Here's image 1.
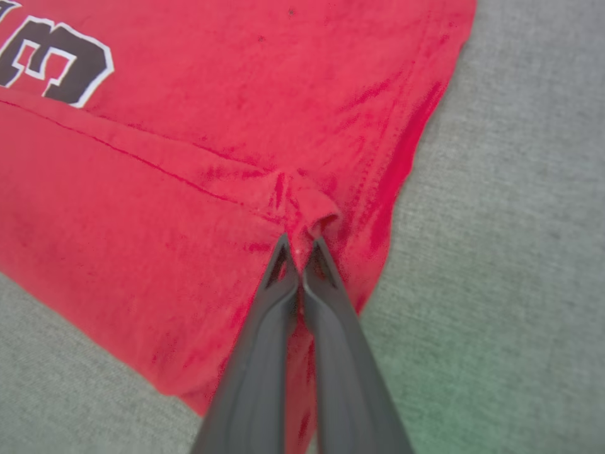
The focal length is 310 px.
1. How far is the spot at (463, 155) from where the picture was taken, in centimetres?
roughly 11.1 cm
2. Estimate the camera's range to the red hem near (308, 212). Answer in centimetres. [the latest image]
roughly 10.4 cm
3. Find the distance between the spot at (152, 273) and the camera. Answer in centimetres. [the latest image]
roughly 11.4 cm
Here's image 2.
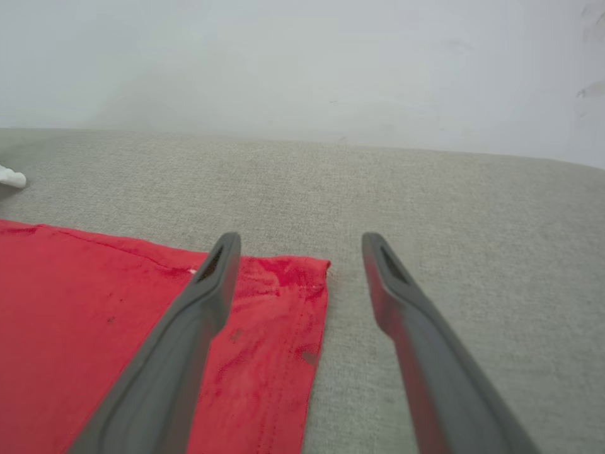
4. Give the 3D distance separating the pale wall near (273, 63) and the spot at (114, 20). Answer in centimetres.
roughly 26.8 cm
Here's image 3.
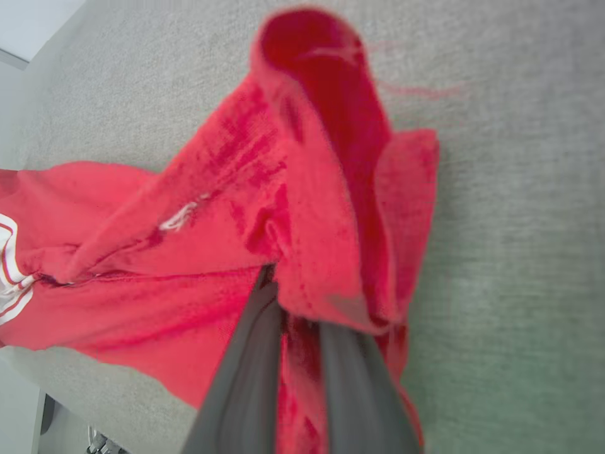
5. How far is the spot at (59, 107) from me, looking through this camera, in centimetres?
roughly 29.7 cm
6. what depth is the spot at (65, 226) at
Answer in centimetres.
roughly 22.0 cm
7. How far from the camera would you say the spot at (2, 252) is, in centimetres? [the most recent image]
roughly 26.2 cm
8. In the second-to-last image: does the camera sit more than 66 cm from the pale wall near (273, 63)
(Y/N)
N
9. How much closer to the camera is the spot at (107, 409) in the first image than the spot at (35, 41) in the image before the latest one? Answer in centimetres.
41.3 cm
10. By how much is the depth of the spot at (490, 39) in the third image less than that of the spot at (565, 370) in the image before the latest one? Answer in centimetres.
4.4 cm
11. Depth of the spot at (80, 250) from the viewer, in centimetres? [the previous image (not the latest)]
roughly 20.6 cm
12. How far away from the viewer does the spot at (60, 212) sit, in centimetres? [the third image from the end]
roughly 12.4 cm
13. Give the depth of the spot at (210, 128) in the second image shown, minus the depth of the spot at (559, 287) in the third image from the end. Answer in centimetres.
46.2 cm
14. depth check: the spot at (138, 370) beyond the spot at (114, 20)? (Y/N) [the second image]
N
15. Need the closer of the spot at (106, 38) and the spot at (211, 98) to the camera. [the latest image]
the spot at (211, 98)
